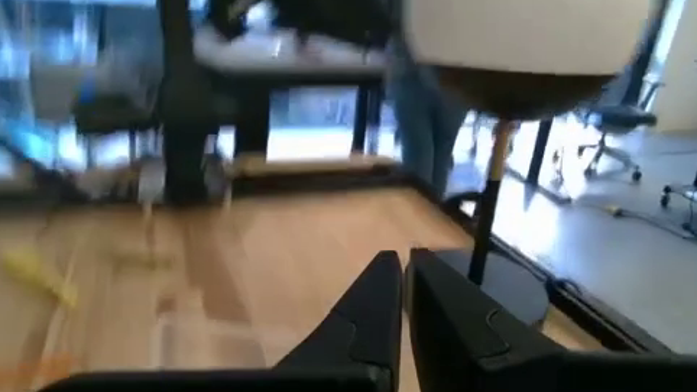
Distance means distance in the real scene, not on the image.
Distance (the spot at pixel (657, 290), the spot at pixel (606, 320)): 217.6 centimeters
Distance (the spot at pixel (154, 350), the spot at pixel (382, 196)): 44.6 centimeters
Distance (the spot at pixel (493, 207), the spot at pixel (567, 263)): 222.0 centimeters
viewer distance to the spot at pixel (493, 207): 45.5 centimeters
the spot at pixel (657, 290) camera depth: 224.1 centimeters
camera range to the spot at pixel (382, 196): 77.2 centimeters
